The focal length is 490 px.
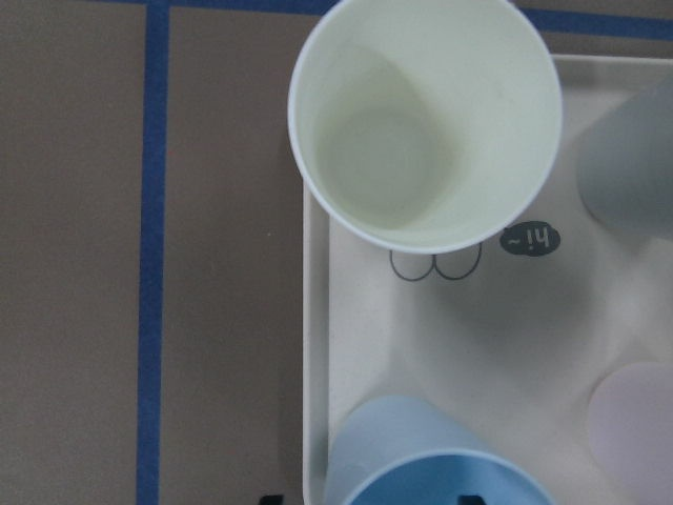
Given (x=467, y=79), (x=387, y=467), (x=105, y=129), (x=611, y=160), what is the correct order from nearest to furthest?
(x=387, y=467), (x=467, y=79), (x=611, y=160), (x=105, y=129)

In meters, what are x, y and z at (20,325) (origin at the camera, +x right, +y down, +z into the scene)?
(-0.137, 0.030, 0.210)

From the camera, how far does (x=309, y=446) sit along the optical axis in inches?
8.28

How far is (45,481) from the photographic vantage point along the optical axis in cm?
21.3

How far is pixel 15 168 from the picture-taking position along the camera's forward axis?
209 millimetres

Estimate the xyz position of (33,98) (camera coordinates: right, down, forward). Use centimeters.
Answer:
(-13.0, -6.7, 20.8)

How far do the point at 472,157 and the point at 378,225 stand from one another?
0.05 m

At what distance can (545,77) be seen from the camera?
13.8cm

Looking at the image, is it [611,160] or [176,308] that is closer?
[611,160]

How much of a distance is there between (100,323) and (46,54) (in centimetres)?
11.8

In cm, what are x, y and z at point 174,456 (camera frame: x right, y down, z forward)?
(-7.2, 8.9, 21.7)

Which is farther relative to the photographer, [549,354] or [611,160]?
[549,354]

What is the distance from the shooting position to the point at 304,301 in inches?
8.16

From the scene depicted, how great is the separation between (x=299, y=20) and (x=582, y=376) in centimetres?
20.8

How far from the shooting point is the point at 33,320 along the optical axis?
211mm

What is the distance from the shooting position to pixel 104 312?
21.3 cm

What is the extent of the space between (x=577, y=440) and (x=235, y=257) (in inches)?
7.14

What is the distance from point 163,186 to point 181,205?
1.1 cm

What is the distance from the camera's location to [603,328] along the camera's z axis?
0.751 feet

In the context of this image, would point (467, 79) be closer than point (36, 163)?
Yes

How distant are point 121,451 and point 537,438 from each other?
0.19 m

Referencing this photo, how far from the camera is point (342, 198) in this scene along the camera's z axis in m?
0.21

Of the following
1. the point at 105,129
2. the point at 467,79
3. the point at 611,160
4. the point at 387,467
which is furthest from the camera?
the point at 105,129
